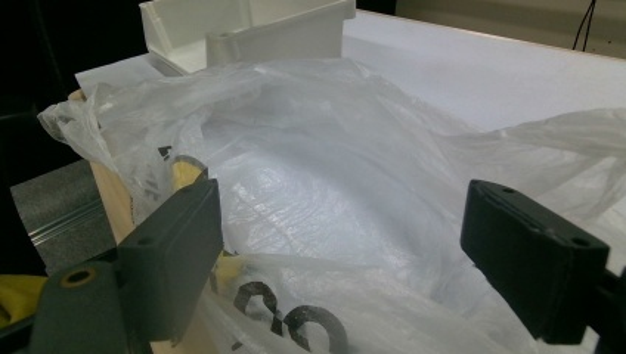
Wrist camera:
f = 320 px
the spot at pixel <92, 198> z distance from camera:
131.4cm
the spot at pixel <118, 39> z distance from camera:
102.4cm
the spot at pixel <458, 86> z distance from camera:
35.7cm
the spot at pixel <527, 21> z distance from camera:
128.2cm
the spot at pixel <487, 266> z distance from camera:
8.5cm
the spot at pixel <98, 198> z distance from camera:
131.0cm
